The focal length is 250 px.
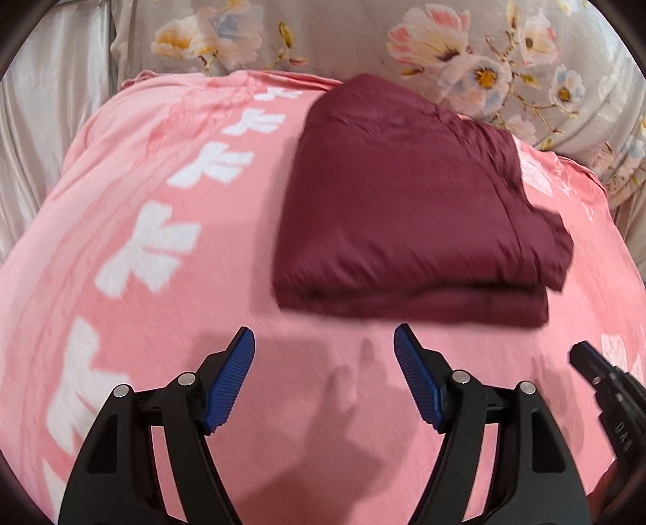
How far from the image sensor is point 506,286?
144 mm

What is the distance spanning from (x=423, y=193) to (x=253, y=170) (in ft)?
0.685

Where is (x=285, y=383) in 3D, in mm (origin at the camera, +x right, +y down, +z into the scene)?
(-22, 71, 133)

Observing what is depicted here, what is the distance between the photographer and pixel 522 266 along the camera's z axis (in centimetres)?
12.1

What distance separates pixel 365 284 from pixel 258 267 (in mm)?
88

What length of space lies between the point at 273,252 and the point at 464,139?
0.702 feet

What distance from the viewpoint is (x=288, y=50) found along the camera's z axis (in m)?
0.399

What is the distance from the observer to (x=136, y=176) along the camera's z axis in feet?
0.873

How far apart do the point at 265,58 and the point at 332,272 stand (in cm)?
57.1

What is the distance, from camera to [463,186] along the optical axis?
15.1 cm

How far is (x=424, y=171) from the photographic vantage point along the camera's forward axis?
0.151m

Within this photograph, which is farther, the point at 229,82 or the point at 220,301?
the point at 229,82

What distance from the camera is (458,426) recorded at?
0.159ft

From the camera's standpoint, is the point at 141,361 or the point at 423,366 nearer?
the point at 423,366

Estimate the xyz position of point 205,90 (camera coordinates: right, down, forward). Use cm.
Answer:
(-23.9, -34.9, 37.4)

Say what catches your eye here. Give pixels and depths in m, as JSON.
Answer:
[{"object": "dark maroon puffy jacket", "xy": [408, 210], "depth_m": 0.137}, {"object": "pink blanket", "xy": [141, 194], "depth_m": 0.236}]

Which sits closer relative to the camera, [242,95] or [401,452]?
[401,452]

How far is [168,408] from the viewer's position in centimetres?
5.4
